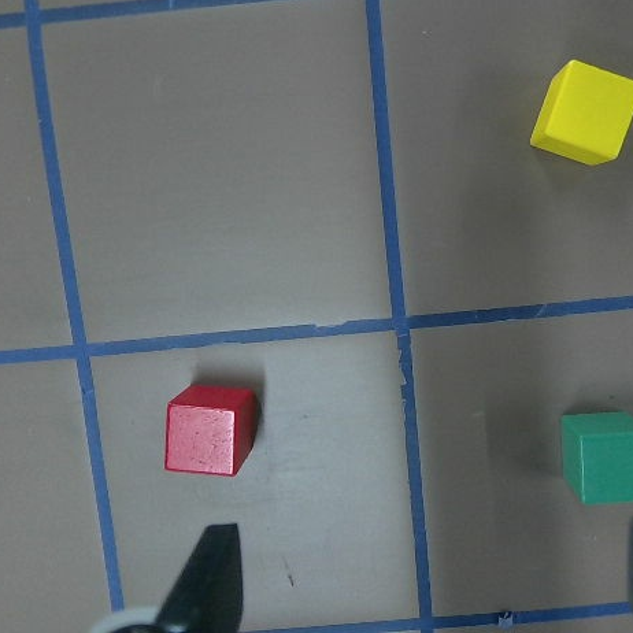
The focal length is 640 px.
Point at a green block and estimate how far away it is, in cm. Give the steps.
Pixel: (606, 447)
Opposite edges: (605, 412), (609, 501)
Apparent size = sqrt((609 - 605)**2 + (501 - 412)**2) = 89 px
Physical size ~ 6.3 cm
Distance = focal length * physical size / apparent size = 640 * 6.3 / 89 = 45.3 cm
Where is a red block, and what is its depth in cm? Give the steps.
Pixel: (210, 419)
Opposite edges: (166, 426), (253, 433)
Apparent size = sqrt((253 - 166)**2 + (433 - 426)**2) = 87 px
Physical size ~ 6.3 cm
Distance = focal length * physical size / apparent size = 640 * 6.3 / 87 = 46.3 cm
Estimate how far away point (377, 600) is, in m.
0.495
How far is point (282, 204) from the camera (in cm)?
45.8
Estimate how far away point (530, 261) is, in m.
0.461
